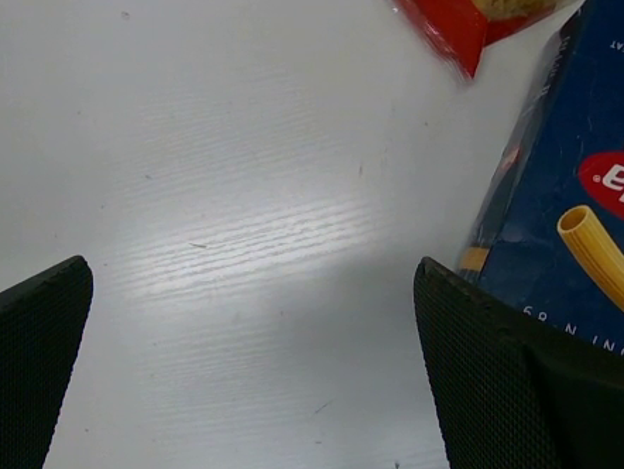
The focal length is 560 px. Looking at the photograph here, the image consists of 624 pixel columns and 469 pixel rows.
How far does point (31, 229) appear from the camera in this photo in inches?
14.30

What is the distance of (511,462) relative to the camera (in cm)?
9.2

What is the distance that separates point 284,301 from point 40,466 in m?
0.239

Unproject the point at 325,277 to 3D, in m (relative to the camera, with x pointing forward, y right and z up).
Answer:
(0.353, 0.008, -0.027)

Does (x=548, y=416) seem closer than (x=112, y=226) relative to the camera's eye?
Yes

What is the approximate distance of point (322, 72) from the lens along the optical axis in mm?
359

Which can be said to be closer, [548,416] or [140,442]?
[548,416]

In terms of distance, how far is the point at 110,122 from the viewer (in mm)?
364

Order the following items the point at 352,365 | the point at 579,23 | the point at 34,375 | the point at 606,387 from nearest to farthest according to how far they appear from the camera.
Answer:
the point at 606,387 → the point at 34,375 → the point at 579,23 → the point at 352,365

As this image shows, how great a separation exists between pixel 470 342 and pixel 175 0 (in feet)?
1.110

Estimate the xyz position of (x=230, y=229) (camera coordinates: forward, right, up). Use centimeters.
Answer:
(35.7, -5.3, 0.3)

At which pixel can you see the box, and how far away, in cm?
(610, 212), 27.8 cm

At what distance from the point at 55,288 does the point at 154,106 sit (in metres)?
0.265

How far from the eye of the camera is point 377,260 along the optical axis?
352mm

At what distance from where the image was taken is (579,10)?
29.3 cm

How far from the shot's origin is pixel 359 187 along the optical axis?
355 millimetres

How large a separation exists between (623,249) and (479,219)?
0.087m

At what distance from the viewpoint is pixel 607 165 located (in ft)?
0.915
